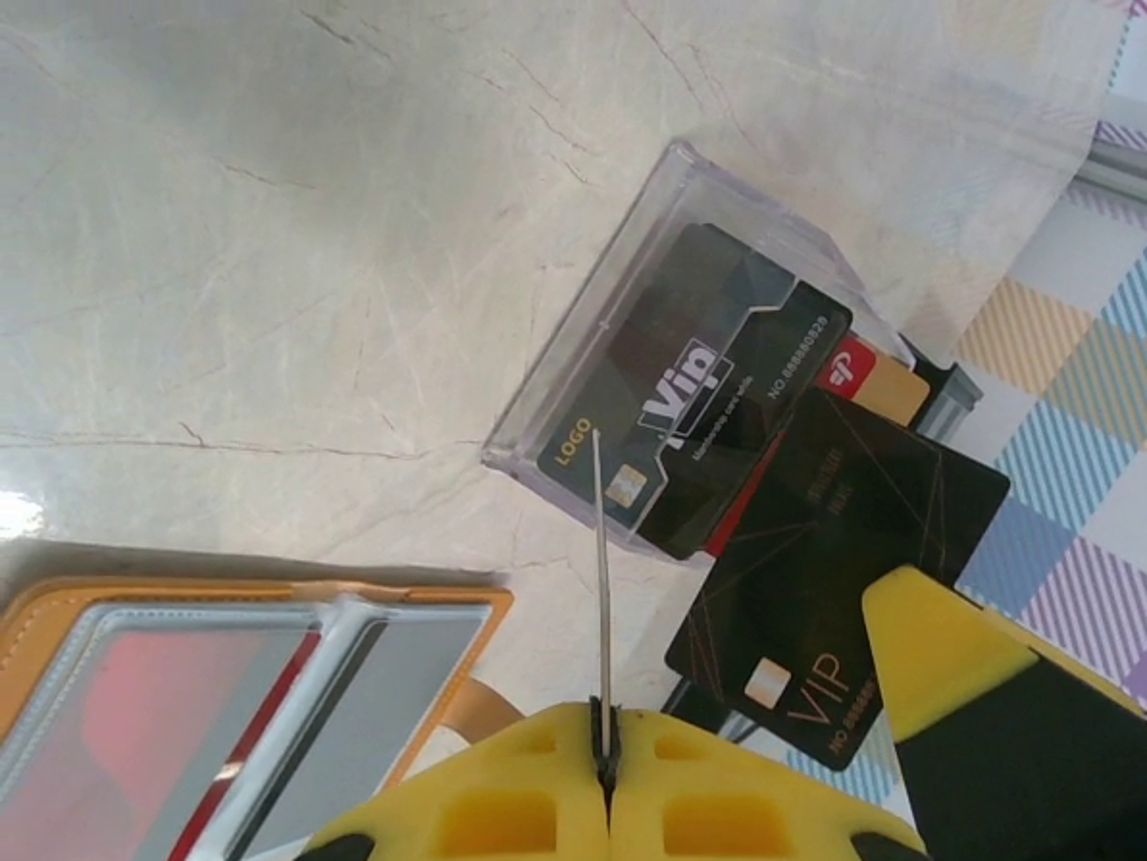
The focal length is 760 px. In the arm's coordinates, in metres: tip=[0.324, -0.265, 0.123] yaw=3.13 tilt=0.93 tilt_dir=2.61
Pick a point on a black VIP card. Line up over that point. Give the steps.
Black VIP card: at (838, 578)
Where the gripper would land: (176, 375)
Gap right in the image ≈ 0.093 m
Gap up in the image ≈ -0.076 m
Image right, in the arm's axes = (cos(yaw), sin(yaw)) = (cos(3.13), sin(3.13)) = (-1.000, 0.012)
Image up, in the arm's axes = (-sin(yaw), cos(yaw)) = (-0.012, -1.000)
Move = gap right × image right + gap up × image up = 0.093 × (-1.000, 0.012) + (-0.076) × (-0.012, -1.000) = (-0.092, 0.077) m
New position = tip + move = (0.324, -0.265) + (-0.092, 0.077) = (0.232, -0.188) m
Length of the move = √((-0.092)² + 0.077²) = 0.120 m
Lined up before moving (within 0.02 m)? 0.120 ≥ 0.02, so no
